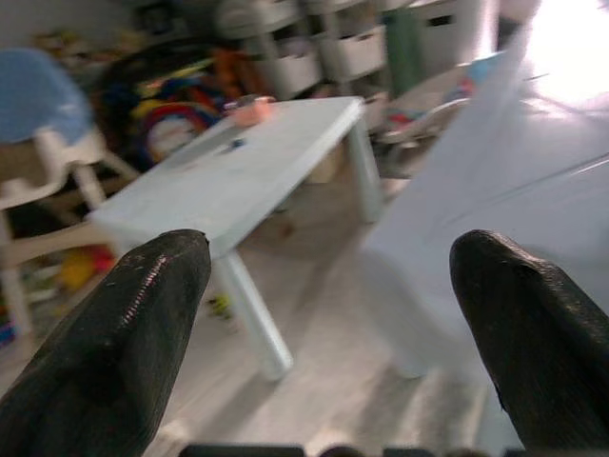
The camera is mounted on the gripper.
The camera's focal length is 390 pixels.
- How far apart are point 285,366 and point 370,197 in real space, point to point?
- 61.4 cm
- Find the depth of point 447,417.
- 81.1 cm
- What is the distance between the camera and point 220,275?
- 83.6 cm
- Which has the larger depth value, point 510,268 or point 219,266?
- Point 219,266
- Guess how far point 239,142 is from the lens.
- 112.2 cm
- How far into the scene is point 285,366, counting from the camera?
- 96.6 cm
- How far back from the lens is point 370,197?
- 129.8 cm
